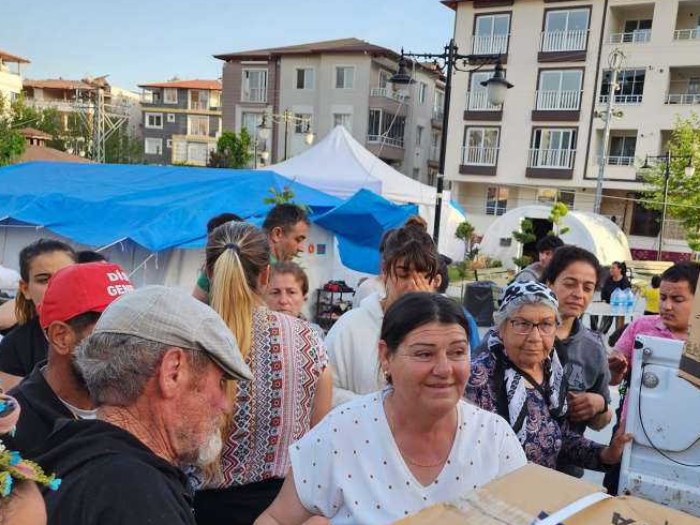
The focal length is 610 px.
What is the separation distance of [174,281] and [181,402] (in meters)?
10.3

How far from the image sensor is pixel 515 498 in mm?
1220

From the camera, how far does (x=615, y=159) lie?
32940mm

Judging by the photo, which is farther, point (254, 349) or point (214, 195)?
point (214, 195)

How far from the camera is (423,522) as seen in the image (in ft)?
3.64

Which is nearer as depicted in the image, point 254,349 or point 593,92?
point 254,349

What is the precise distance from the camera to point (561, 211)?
16.9m

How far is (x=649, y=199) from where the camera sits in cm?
2495

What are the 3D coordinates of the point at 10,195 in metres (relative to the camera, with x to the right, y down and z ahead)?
(-6.66, -1.27, 12.52)

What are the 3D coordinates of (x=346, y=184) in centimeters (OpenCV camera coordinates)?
(-6, -202, 1631)

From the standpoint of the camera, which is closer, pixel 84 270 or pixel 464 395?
pixel 84 270

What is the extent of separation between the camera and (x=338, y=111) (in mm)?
43915

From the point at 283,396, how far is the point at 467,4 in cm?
3830

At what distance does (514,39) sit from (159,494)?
38.0 meters

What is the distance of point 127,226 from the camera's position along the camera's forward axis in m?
10.8

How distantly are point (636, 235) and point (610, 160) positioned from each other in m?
4.55

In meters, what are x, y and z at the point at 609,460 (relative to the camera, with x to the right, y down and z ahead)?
(1.35, 1.03, 3.02)

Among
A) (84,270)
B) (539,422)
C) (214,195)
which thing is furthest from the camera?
(214,195)

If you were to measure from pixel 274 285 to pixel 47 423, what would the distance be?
76.8 inches

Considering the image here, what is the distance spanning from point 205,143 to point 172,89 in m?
10.0

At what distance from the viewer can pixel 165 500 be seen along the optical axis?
4.24 feet

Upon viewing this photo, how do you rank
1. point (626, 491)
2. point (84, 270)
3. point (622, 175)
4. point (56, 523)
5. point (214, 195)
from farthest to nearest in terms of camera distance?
point (622, 175) > point (214, 195) > point (626, 491) > point (84, 270) > point (56, 523)

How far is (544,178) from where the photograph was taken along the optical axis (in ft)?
112
